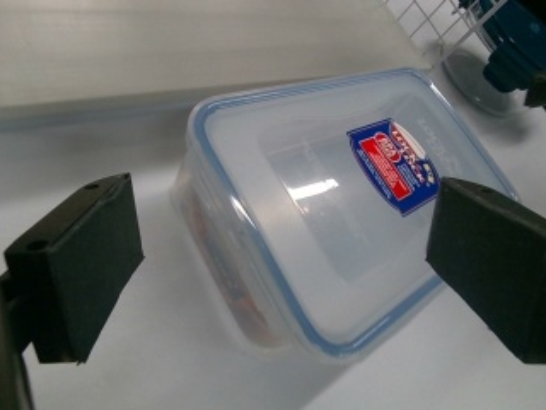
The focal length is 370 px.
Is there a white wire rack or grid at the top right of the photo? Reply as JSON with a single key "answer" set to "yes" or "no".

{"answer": "yes"}

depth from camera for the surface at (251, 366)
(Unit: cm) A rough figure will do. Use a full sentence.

The surface at (251, 366) lies at roughly 19 centimeters from the camera.

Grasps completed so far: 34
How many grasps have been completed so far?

34 grasps

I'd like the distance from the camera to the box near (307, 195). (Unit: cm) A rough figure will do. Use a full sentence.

The distance between the lens and the box near (307, 195) is 16 centimeters.

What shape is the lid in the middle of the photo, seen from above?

A rectangle with rounded corners

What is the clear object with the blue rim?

It is a plastic food storage container with a lid.

